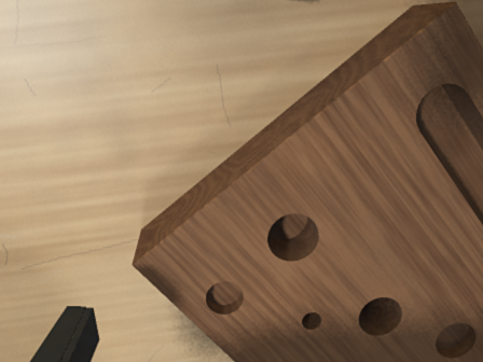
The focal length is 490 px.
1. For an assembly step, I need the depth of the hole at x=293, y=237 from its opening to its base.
Roughly 2cm
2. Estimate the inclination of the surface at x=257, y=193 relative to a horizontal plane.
Roughly 0 degrees
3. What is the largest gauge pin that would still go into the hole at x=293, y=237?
Roughly 2cm
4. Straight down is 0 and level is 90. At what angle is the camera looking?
Roughly 18 degrees
